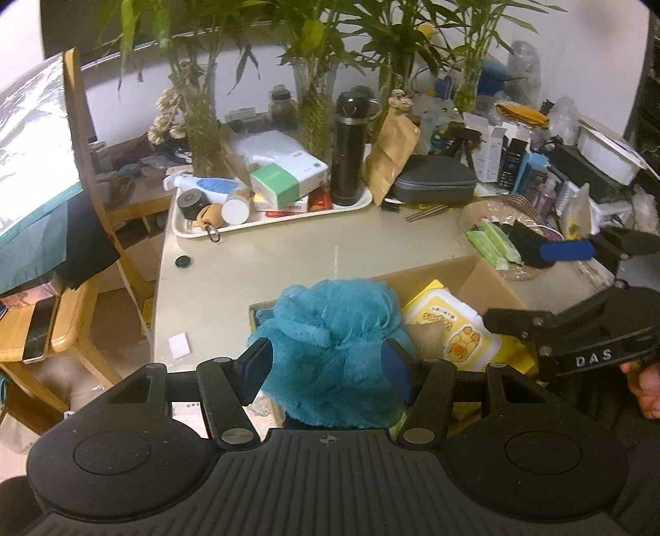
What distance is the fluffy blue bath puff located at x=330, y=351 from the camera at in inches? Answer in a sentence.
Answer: The photo places the fluffy blue bath puff located at x=330, y=351 at a depth of 7.6 in.
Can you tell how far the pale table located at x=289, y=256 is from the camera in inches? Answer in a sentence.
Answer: The pale table located at x=289, y=256 has a depth from the camera of 21.5 in.
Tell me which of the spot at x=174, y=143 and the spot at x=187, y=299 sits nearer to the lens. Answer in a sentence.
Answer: Of the spot at x=174, y=143 and the spot at x=187, y=299, the lower depth value goes to the spot at x=187, y=299.
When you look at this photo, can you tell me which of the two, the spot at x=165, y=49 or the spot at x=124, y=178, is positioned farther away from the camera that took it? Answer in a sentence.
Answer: Of the spot at x=165, y=49 and the spot at x=124, y=178, the more remote from the camera is the spot at x=124, y=178.
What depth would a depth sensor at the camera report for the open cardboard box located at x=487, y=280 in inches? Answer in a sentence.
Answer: The range from the camera to the open cardboard box located at x=487, y=280 is 12.4 in.
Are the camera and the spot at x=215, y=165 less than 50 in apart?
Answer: Yes
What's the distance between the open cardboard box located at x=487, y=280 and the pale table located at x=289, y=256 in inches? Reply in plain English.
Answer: Straight-line distance, the open cardboard box located at x=487, y=280 to the pale table located at x=289, y=256: 13.6 in.
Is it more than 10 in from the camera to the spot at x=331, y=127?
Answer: Yes
